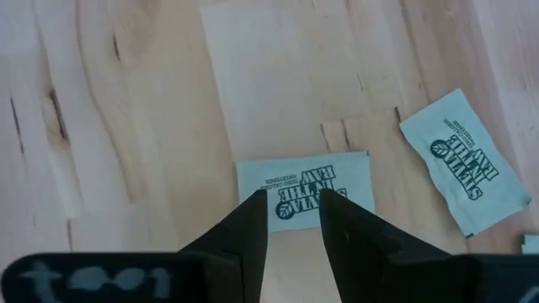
Approaching the green-and-white packet seen at (295,178) to sweep it apart from the light green packet seen at (474,177): come at it from the right or left, in camera terms?
Answer:
Right
Should a centred tool travel towards or away from the left side of the frame to grab the light green packet seen at (474,177)?
Answer:
Away from
